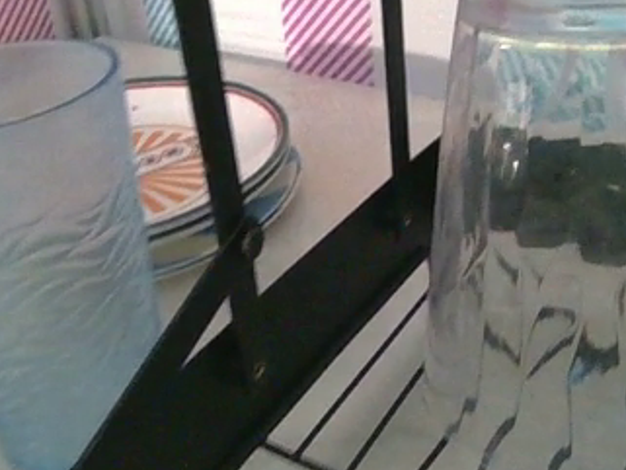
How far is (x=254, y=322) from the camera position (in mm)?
224

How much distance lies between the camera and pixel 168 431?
20.9cm

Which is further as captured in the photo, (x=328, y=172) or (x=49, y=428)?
(x=328, y=172)

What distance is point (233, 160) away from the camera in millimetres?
194

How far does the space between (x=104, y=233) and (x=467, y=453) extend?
13.9 centimetres

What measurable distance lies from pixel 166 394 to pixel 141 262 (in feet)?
0.22

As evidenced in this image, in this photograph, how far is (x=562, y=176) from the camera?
19.3 centimetres

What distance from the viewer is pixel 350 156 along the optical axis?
0.47m

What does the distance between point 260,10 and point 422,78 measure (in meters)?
0.16

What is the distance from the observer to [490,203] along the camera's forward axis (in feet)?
0.68

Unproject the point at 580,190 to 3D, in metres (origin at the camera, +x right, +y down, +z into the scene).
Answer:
(0.068, -0.012, 0.195)

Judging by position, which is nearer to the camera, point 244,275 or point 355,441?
point 244,275

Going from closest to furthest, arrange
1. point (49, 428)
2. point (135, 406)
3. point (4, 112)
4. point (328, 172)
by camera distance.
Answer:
point (135, 406), point (4, 112), point (49, 428), point (328, 172)

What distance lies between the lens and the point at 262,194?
1.278ft

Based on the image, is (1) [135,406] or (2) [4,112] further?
(2) [4,112]

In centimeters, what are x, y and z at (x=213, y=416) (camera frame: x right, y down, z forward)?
(-2.8, 5.1, 22.3)

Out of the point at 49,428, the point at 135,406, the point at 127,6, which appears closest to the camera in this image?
the point at 135,406

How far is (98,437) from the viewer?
0.616ft

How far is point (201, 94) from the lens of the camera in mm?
182

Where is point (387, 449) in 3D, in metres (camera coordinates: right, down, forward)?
(0.026, 0.074, 0.273)

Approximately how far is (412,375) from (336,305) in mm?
56

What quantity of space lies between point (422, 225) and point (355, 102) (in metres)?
0.24

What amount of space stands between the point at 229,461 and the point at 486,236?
99 mm
